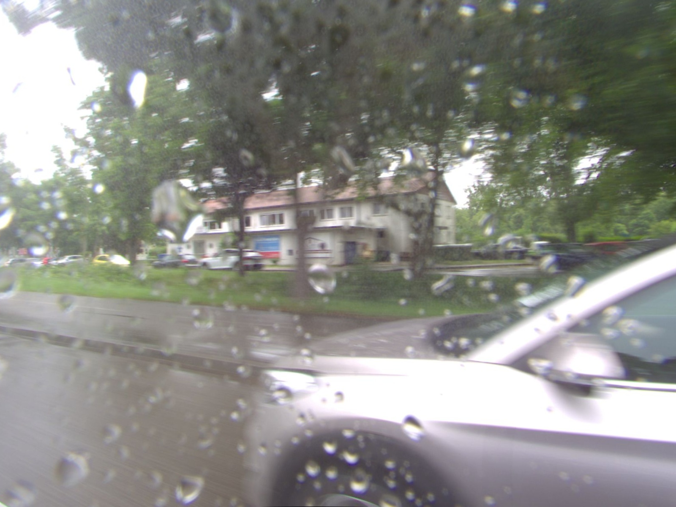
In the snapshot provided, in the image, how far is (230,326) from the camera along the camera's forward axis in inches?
309

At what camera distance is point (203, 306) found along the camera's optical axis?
33.9 feet

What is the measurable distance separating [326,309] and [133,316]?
4.48 meters

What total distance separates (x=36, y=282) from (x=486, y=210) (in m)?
42.2

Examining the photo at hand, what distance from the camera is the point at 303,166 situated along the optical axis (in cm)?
1051

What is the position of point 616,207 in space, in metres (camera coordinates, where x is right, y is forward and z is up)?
(23.42, 36.68, 3.71)

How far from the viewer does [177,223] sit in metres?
57.1

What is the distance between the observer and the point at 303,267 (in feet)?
33.4

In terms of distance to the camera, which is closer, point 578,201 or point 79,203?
point 79,203

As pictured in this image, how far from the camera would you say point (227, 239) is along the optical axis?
120 feet

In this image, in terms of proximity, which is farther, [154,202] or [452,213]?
[452,213]

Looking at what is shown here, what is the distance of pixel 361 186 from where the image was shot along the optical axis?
32.9 m

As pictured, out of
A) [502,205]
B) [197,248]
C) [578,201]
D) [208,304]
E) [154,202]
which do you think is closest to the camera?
[208,304]

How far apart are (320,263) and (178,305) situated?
24.6 meters

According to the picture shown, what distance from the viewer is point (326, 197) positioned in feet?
31.2

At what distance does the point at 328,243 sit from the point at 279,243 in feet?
16.9

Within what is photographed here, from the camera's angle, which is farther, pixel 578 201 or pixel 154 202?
pixel 578 201

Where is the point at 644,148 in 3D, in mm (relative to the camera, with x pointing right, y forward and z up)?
(10743, 15351, 3532)

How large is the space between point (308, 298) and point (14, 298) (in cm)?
1054

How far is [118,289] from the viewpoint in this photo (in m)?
14.0

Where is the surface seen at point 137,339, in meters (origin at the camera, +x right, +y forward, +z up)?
(-3.46, 6.91, -1.42)

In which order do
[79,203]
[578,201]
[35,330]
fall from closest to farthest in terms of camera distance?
[35,330] < [79,203] < [578,201]

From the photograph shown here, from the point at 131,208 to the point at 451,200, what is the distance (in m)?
34.9
